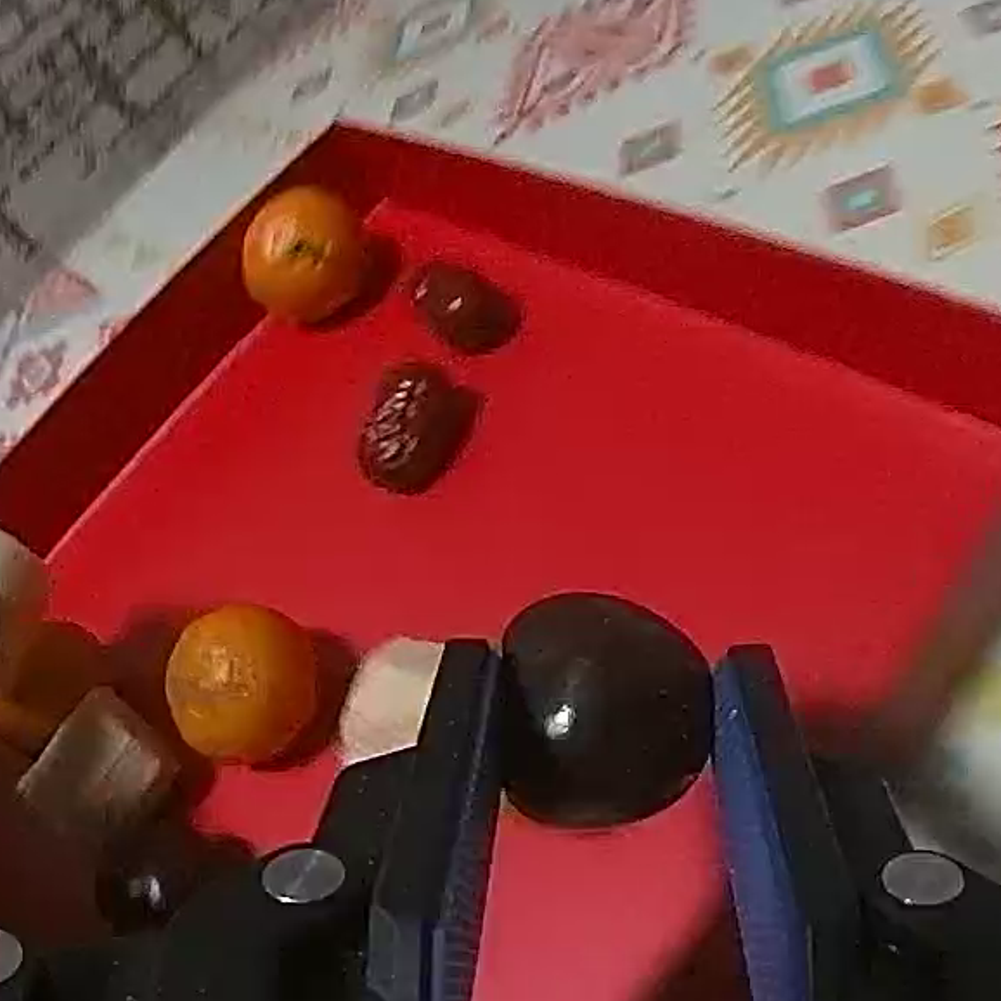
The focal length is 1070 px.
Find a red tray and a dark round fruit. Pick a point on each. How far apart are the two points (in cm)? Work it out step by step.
Red tray: at (761, 440), depth ≈ 21.8 cm
Dark round fruit: at (607, 683), depth ≈ 11.6 cm
Offset in the image plane ≈ 4.0 cm
Depth offset = 21.8 - 11.6 = 10.2 cm
Distance = √(offset in the image plane² + depth offset²) = √(4.0² + 10.2²) = 11.0 cm
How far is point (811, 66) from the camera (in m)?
0.299
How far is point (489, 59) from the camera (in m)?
0.372
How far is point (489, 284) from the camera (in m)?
0.264
